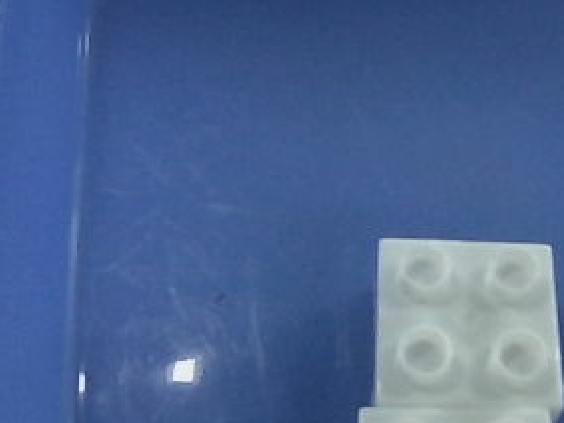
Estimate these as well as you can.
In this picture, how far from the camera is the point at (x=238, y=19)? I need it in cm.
Depth: 22.7 cm.
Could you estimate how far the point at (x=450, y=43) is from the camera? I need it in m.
Somewhere near 0.220 m.
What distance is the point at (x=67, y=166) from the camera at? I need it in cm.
Maybe 20.5 cm.
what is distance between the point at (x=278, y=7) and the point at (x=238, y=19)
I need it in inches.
0.4 in or so.
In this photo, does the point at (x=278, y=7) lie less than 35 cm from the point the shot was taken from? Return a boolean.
true
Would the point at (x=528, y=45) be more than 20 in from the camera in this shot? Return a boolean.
false
